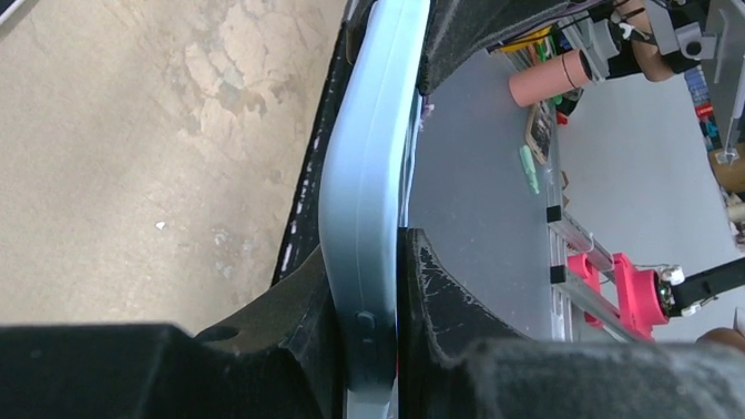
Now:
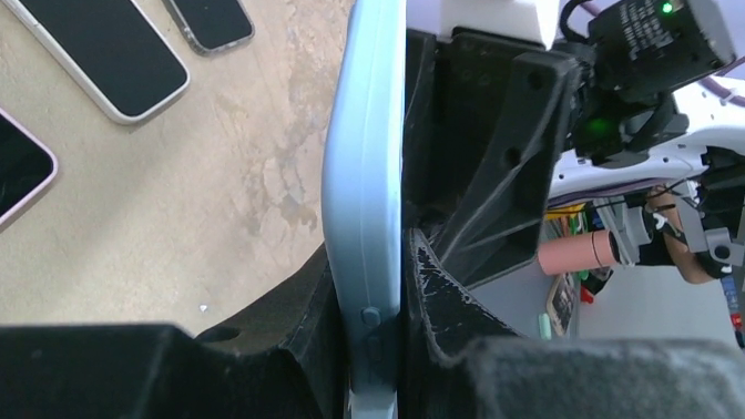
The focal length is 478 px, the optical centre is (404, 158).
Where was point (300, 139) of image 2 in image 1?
[221, 14]
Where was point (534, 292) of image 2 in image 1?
[513, 126]
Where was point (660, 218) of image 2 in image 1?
[626, 27]
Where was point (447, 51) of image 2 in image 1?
moved
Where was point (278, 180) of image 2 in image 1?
[207, 67]
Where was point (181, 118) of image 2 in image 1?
[56, 16]
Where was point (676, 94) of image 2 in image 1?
out of view
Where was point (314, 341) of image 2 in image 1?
on the gripper
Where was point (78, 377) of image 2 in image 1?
on the gripper
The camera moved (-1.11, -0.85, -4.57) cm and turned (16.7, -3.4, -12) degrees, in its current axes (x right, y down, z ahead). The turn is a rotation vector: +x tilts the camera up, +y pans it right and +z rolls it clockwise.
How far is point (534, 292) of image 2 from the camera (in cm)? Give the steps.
In image 1: (513, 126)
Lens distortion: small
Without the rotation = (513, 126) rotated by (-16.7, 3.4, 12) degrees = (537, 295)
Disparity in x = 537 − 534 = 3 px, too small to triangulate
Depth by eye ≈ 84.9 cm
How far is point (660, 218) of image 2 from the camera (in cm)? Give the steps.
In image 1: (626, 27)
Lens distortion: small
Without the rotation = (626, 27) rotated by (-16.7, 3.4, 12) degrees = (664, 219)
Disparity in x = 664 − 660 = 4 px, too small to triangulate
Depth by eye ≈ 140.5 cm
